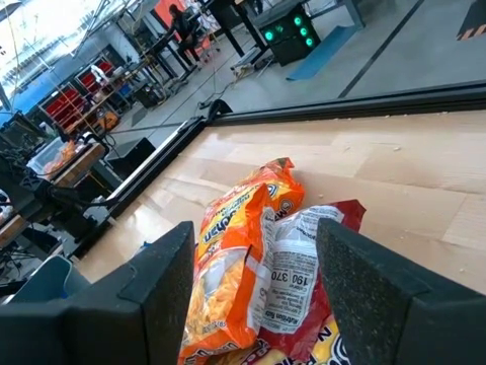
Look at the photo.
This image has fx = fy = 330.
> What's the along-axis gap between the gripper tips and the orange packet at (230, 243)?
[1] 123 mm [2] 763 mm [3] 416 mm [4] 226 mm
1
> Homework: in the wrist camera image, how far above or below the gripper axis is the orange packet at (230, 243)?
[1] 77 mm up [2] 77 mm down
2
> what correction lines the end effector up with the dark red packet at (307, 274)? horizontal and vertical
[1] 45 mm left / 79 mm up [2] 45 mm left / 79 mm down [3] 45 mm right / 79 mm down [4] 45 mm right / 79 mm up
3
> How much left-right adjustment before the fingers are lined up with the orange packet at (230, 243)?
6 mm left
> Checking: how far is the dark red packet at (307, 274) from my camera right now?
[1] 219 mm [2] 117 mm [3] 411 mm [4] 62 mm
1
